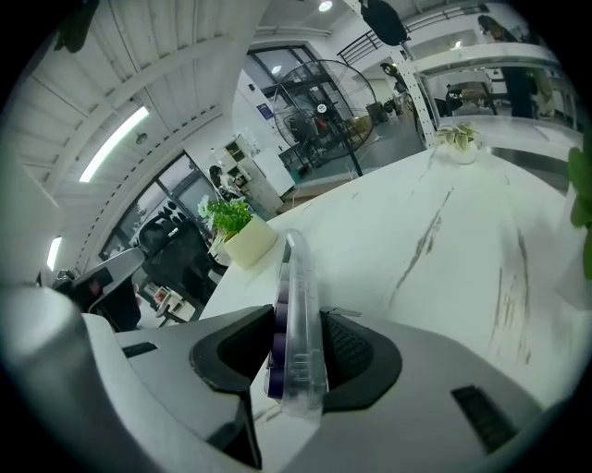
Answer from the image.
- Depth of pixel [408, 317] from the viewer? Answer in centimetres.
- 9.8 centimetres from the camera.
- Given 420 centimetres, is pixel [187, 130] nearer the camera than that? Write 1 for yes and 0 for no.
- 1
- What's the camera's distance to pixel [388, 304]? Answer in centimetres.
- Looks like 11.9 centimetres.
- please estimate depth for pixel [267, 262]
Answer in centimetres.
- I'd say 30.8 centimetres.
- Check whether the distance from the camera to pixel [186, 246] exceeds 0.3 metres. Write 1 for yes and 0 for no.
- 1
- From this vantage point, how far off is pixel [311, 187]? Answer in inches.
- Estimated at 99.3 inches.
